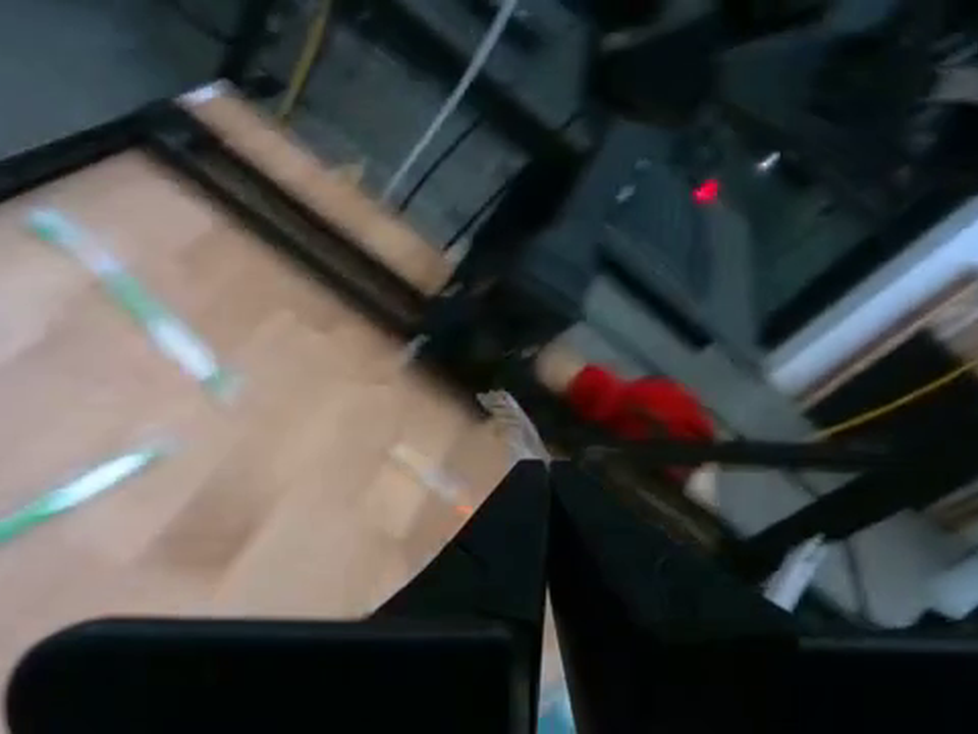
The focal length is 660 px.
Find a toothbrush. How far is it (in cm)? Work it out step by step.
Position in the image: (176, 339)
Opposite edges: (38, 210), (233, 392)
Apparent size = sqrt((233 - 38)^2 + (392 - 210)^2) = 267 px
Real size: about 20.2 cm
Depth = focal length * real size / apparent size = 660 * 20.2 / 267 = 49.9 cm
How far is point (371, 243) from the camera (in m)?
0.70
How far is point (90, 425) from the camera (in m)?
0.41
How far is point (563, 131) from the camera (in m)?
0.87
